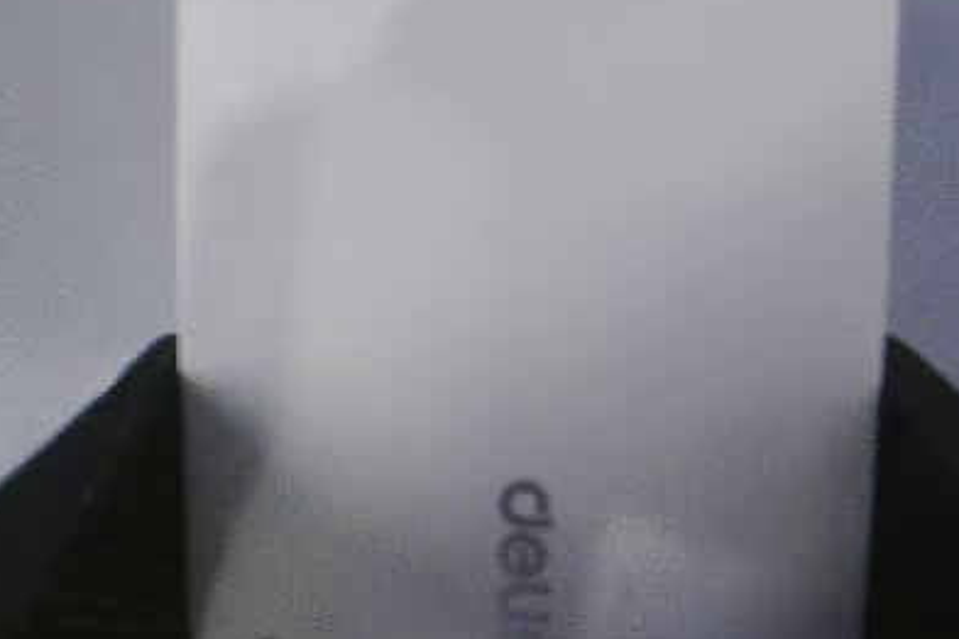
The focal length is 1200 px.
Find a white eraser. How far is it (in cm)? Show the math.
Location: (536, 89)
Opposite edges: (179, 303), (884, 303)
Size in the image = 884 − 179 = 705 px
True size ≈ 6.1 cm
Depth = focal length × true size / size in the image = 1200 × 6.1 / 705 = 10.4 cm
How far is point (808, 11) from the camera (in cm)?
10.2
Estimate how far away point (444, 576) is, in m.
0.105
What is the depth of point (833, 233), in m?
0.102
